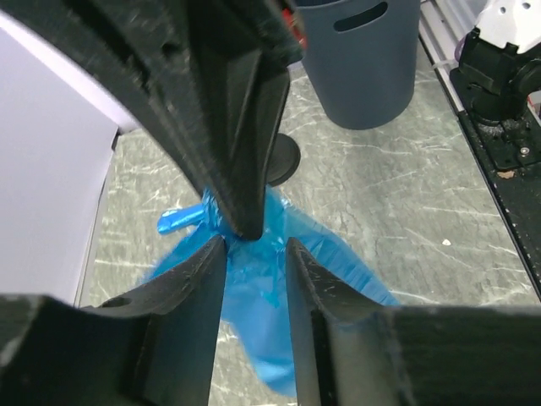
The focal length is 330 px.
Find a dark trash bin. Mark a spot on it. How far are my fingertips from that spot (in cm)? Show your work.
Where the fingertips would meet: at (256, 244), depth ~ 14.9 cm
Dark trash bin: at (359, 61), depth ~ 42.7 cm
Ahead = object depth - fingertip depth = 42.7 - 14.9 = 27.8 cm
Right of the fingertips ~ 12.3 cm
Down from the fingertips ~ -20.4 cm
Distance = sqrt(ahead**2 + right**2 + down**2) = sqrt(27.8**2 + 12.3**2 + (-20.4)**2) = 36.6 cm
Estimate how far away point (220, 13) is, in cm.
11.4
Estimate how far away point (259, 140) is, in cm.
15.0
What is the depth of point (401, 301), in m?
0.429
